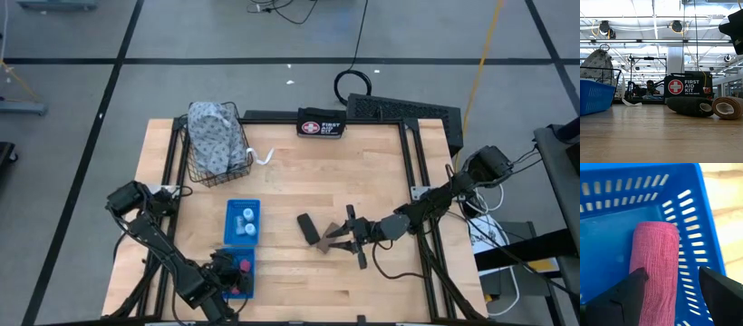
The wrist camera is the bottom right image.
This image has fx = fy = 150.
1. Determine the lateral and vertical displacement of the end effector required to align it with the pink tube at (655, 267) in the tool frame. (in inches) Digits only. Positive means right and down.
-0.5, -0.1
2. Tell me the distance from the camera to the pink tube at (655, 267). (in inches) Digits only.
4.4
